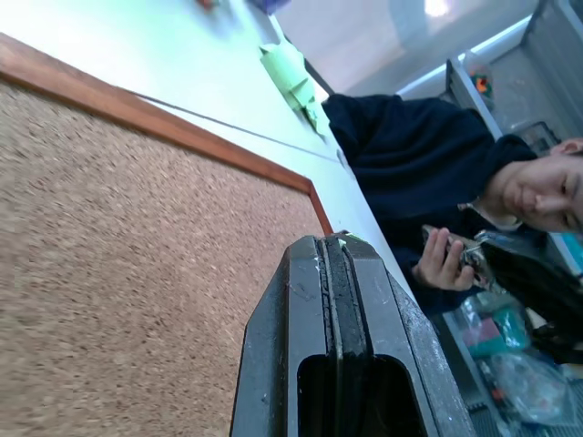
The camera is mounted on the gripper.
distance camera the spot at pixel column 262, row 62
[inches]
Depth: 18.1 inches.
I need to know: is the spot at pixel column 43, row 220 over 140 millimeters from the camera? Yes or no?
No
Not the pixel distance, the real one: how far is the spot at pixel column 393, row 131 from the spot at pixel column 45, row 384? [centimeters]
It's about 80.8 centimeters.
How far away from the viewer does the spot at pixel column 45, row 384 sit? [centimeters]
The camera is 8.5 centimeters from the spot at pixel column 45, row 384.
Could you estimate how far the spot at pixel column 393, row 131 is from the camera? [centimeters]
I'd say 80.1 centimeters.
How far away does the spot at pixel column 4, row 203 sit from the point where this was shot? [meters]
Somewhere near 0.096 meters.
